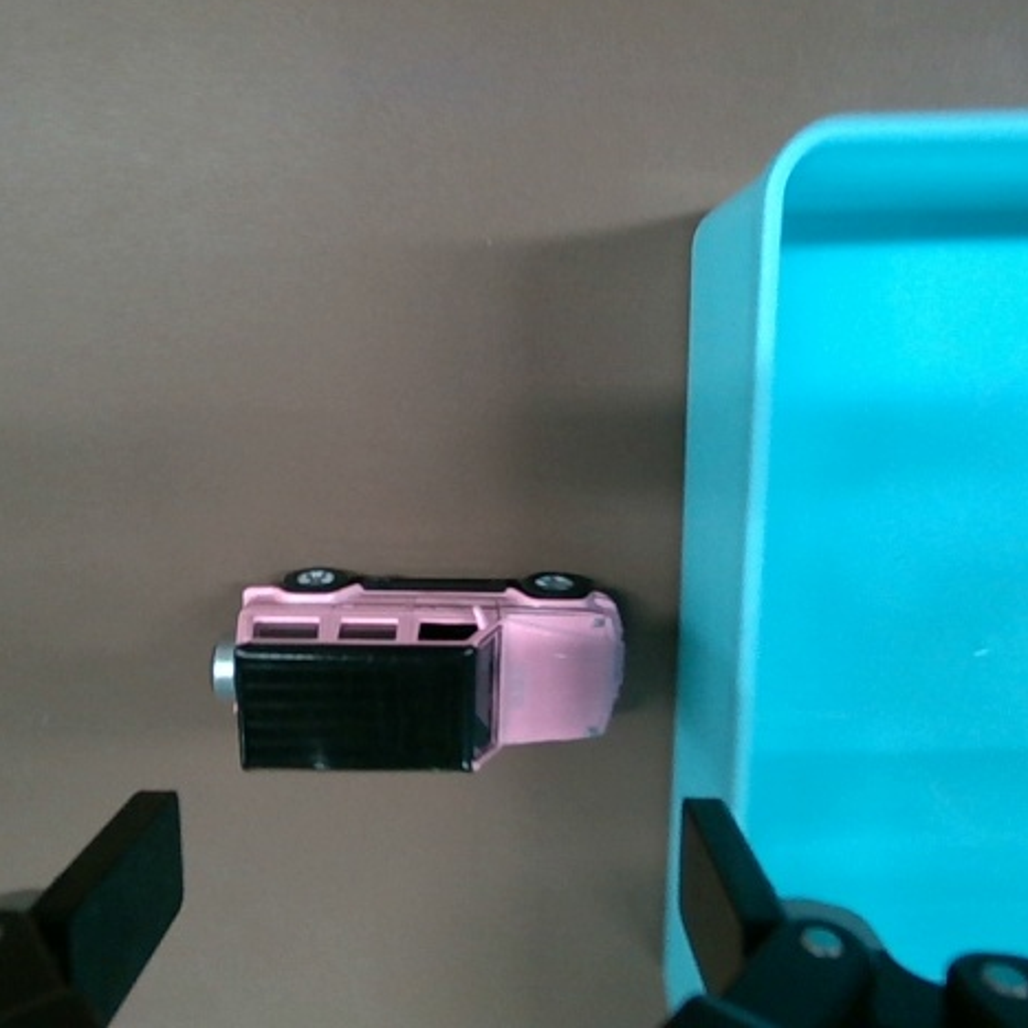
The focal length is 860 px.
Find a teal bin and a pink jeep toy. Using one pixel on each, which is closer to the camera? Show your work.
Teal bin: at (936, 610), depth ≈ 30.4 cm
Pink jeep toy: at (348, 670), depth ≈ 25.2 cm
Depths: 25.2 < 30.4
Closer to the camera: pink jeep toy
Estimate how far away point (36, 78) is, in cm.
25.5
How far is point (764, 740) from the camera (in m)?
0.316
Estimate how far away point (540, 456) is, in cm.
28.7
